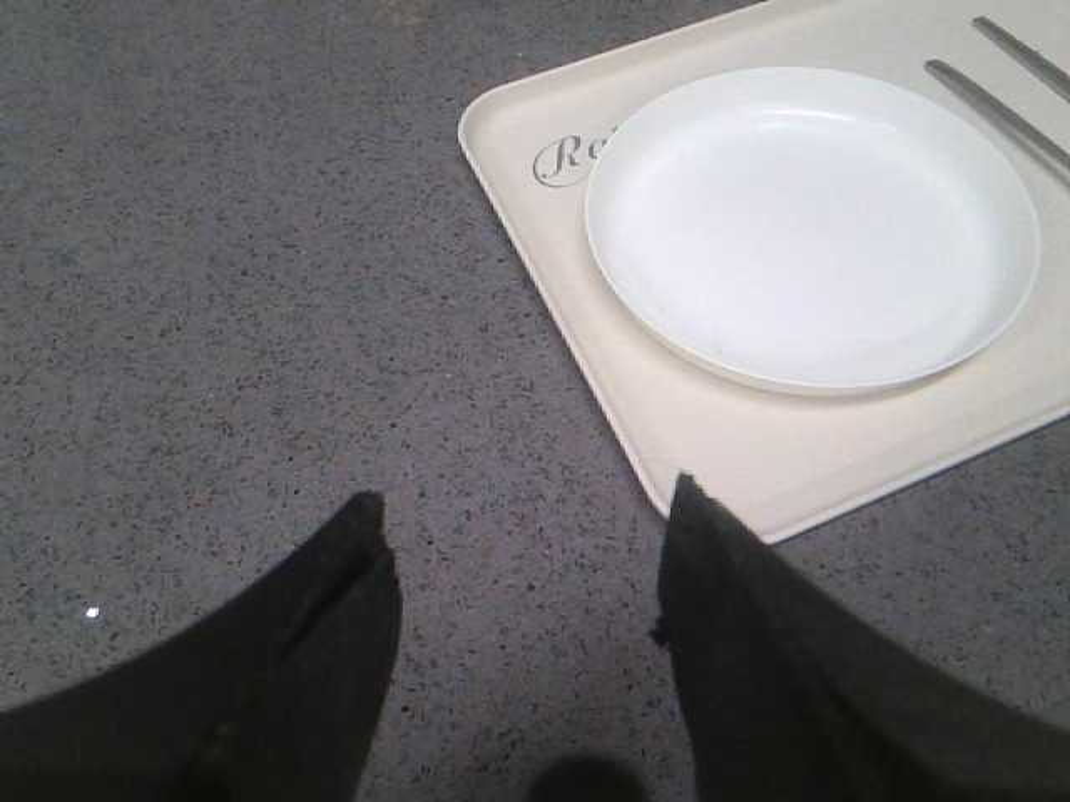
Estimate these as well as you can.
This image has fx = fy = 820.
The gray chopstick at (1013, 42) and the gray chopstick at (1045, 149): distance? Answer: ~0.080 m
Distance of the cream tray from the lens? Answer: ~0.301 m
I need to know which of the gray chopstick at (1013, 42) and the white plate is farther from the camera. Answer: the gray chopstick
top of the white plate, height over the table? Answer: ~0.017 m
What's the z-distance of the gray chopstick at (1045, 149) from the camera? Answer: ~0.381 m
